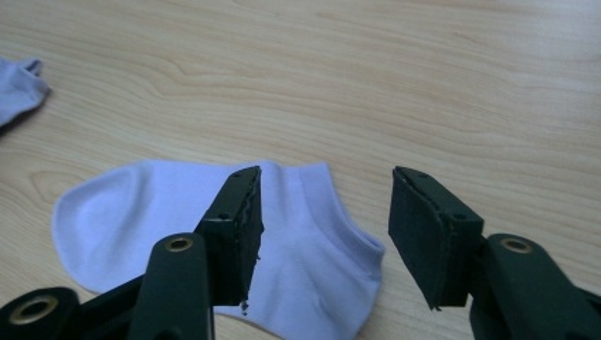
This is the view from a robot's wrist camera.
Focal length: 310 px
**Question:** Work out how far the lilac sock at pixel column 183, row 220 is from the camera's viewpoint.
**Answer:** ~17.1 centimetres.

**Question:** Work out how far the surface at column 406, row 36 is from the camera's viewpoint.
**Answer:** ~24.3 centimetres.

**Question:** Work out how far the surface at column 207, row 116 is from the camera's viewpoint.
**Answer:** ~21.8 centimetres.

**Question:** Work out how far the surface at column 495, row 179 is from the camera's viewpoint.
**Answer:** ~16.7 centimetres.

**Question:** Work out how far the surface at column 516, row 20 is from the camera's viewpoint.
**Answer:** ~23.9 centimetres.

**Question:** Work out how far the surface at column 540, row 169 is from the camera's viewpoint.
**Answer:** ~16.8 centimetres.

